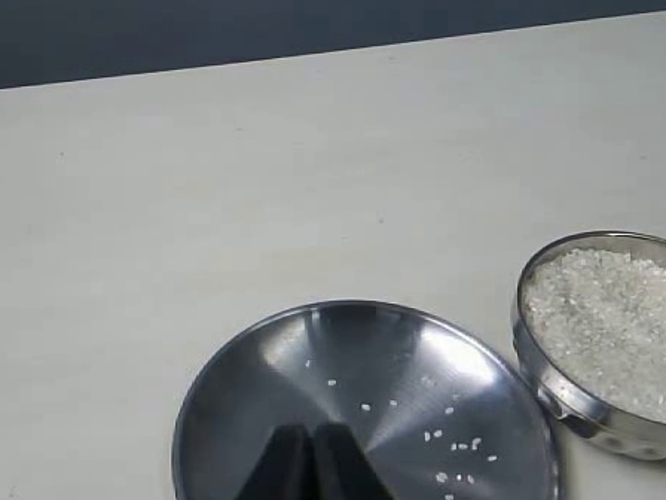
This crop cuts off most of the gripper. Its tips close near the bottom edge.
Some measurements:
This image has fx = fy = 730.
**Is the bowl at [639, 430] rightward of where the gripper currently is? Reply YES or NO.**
YES

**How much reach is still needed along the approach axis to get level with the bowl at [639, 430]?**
20.9 centimeters

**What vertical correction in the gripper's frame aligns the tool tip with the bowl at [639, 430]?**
11.9 centimeters down

